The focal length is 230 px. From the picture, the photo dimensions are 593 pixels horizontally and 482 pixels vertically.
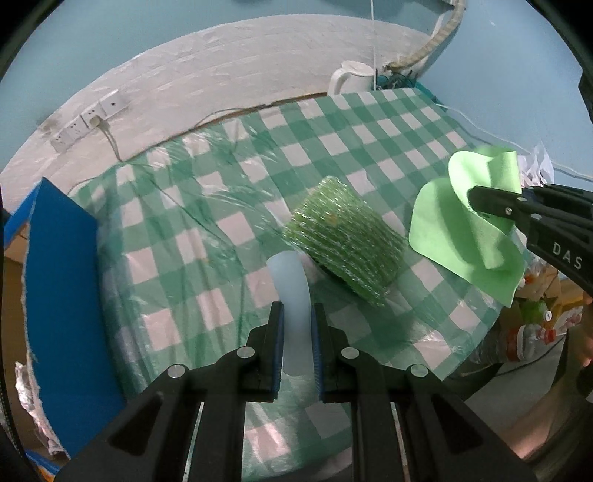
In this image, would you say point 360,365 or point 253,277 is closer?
point 360,365

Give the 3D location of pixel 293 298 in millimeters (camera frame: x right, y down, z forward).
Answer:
(-1, 26, 119)

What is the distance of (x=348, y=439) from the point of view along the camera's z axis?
14.7cm

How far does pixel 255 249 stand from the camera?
0.742 ft

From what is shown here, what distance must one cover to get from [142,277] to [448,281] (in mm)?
330

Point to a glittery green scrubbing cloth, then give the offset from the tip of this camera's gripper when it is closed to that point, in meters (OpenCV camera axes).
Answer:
(345,248), offset (0.040, -0.036, 0.045)

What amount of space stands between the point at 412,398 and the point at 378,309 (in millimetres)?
159

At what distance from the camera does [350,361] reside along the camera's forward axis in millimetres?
73

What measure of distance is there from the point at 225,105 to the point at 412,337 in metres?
0.889

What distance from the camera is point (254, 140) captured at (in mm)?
267

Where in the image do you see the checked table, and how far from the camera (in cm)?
(230, 230), 23.0 cm

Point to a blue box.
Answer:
(63, 282)

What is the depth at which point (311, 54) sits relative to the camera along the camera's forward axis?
606mm

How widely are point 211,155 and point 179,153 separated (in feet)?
0.143

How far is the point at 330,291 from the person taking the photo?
0.216 metres

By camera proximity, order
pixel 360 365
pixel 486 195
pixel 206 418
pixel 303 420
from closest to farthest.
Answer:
pixel 206 418 → pixel 360 365 → pixel 486 195 → pixel 303 420

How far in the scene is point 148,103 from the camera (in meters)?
0.525

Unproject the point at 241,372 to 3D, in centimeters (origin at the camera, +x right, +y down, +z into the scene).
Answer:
(-1.9, 4.3, 7.0)

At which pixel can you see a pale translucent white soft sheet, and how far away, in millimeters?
[291,286], 122 millimeters

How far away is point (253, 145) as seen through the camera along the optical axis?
10.45 inches

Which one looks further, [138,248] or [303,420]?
[138,248]
